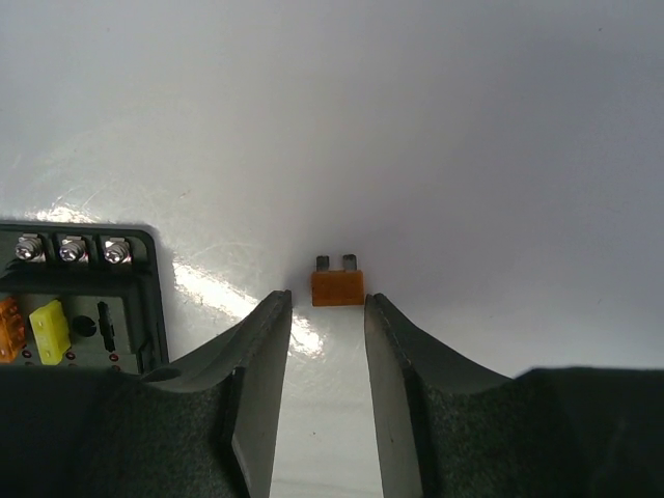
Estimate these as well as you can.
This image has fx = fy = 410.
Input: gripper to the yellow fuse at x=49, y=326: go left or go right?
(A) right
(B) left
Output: B
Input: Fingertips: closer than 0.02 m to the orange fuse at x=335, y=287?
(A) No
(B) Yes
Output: B
